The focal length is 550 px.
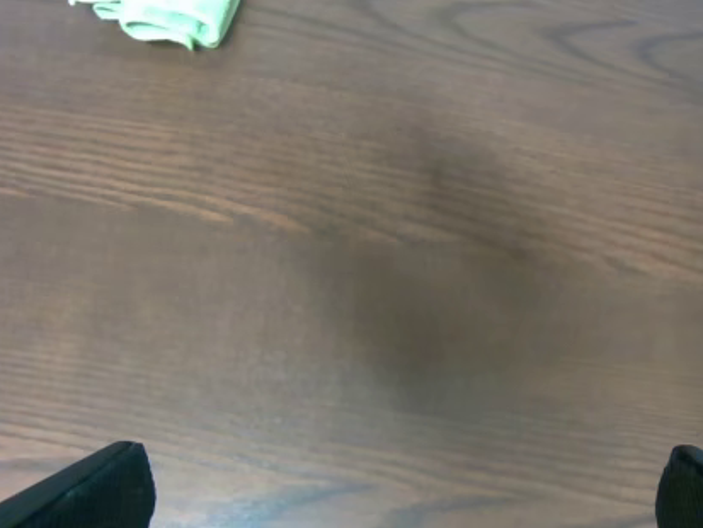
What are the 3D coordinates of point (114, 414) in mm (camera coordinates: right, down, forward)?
(-158, 101, 382)

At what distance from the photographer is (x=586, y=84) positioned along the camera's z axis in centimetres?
50.9

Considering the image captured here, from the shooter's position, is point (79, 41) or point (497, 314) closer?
point (497, 314)

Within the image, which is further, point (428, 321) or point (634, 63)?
point (634, 63)

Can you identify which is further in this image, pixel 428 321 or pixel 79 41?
pixel 79 41

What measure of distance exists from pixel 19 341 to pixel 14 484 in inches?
3.73

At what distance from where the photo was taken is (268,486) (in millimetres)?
367

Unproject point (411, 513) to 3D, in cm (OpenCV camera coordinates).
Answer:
(4.0, 16.6, 36.2)

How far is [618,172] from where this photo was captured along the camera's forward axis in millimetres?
471

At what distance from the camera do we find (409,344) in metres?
0.41

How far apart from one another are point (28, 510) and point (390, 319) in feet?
1.15

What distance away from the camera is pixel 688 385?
1.306 ft

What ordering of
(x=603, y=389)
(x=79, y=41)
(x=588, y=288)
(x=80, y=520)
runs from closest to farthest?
(x=80, y=520), (x=603, y=389), (x=588, y=288), (x=79, y=41)

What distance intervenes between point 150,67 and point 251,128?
0.351 ft

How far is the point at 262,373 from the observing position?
39.6 cm

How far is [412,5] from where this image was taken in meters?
0.54

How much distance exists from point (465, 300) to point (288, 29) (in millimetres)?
300

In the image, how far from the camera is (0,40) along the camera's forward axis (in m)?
0.50

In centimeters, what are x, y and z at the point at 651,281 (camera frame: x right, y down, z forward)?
(24.5, 1.5, 43.1)

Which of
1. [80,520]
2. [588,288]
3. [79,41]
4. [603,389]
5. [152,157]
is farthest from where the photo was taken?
[79,41]

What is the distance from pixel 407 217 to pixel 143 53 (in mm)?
274

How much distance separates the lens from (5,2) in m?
0.52

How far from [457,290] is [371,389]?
10.1 centimetres
